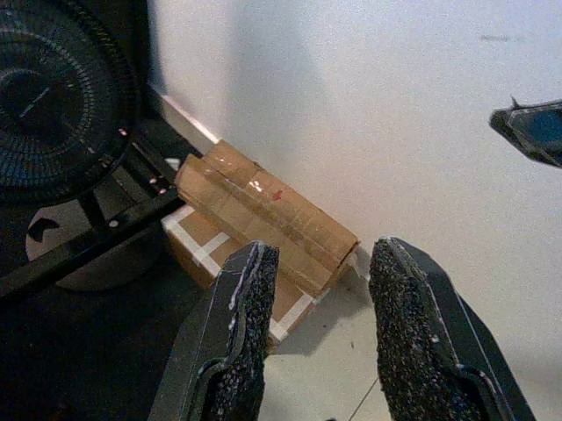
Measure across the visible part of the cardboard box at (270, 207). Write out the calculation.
Physical size ≈ 15.5 cm
Endpoints: (244, 243), (287, 185)
Apparent size = √((287 - 244)² + (243 - 185)²) = 72 px
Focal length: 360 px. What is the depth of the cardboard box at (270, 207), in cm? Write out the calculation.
Distance = focal length × physical size / apparent size = 360 × 15.5 / 72 = 77.5 cm
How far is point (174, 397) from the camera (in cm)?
6.1
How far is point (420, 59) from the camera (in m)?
0.492
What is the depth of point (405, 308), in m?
0.079
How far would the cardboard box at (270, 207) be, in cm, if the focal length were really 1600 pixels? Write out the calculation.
Distance = focal length × physical size / apparent size = 1600 × 15.5 / 72 = 344.4 cm
